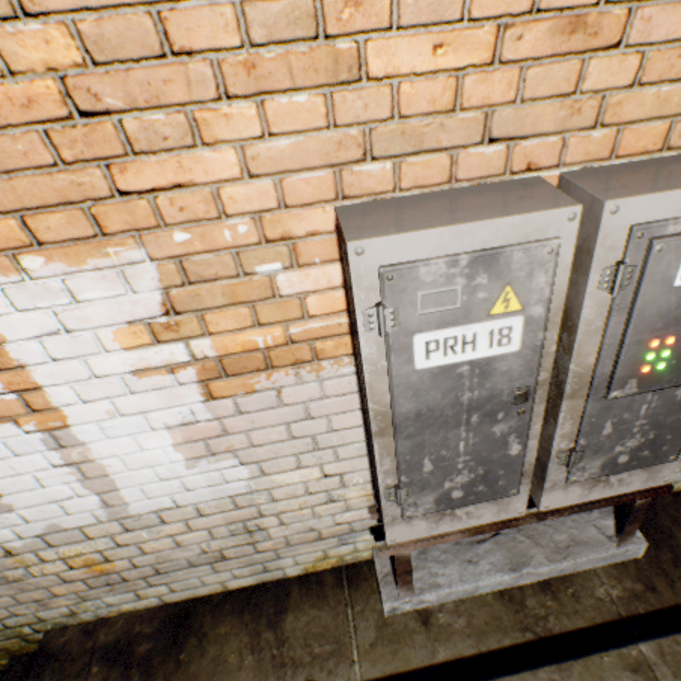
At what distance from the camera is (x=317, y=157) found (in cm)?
125

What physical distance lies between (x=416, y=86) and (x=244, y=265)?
2.13ft

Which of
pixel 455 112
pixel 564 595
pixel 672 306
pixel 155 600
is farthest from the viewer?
pixel 155 600

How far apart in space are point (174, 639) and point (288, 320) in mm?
1810

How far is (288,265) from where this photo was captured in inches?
56.8

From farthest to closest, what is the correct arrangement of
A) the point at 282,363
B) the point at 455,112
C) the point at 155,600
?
the point at 155,600 → the point at 282,363 → the point at 455,112

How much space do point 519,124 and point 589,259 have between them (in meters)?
0.40

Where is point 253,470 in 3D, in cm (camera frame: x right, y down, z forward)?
(-35, 54, 198)

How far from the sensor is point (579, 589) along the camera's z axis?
86.4 inches

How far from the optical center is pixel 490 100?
3.93ft

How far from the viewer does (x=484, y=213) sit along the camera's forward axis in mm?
1185

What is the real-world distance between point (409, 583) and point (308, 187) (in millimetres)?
1779

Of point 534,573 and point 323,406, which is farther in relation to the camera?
point 534,573

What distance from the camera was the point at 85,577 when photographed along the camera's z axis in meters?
2.25

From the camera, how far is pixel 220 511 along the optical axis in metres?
2.11

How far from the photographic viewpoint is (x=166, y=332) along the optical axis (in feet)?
5.03

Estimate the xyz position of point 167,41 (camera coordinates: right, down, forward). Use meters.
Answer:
(-0.34, -0.59, 1.03)

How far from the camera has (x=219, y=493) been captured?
6.68ft

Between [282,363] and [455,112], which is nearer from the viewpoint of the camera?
[455,112]

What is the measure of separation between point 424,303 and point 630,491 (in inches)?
57.4

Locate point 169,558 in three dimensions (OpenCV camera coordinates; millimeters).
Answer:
(-784, 1018, 2254)

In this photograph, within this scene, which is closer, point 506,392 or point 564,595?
point 506,392

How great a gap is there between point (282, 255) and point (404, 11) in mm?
653
